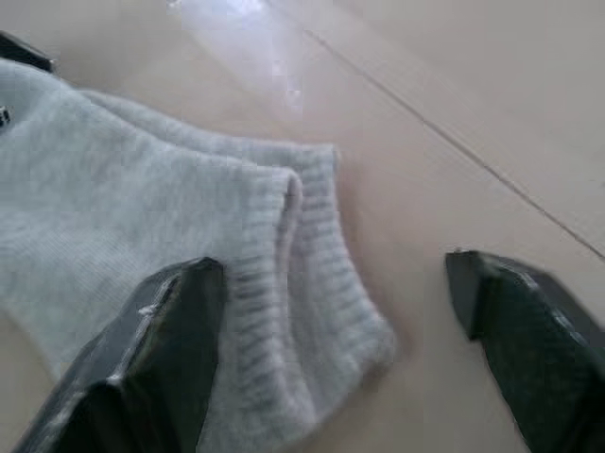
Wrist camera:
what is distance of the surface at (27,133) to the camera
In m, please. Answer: 0.132
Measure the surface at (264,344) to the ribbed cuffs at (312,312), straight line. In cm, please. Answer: 1.5
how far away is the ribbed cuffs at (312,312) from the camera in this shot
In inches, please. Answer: 3.7
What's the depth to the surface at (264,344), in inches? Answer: 3.4
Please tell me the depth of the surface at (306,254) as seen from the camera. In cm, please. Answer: 10.4
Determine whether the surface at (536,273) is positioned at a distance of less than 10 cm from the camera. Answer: Yep
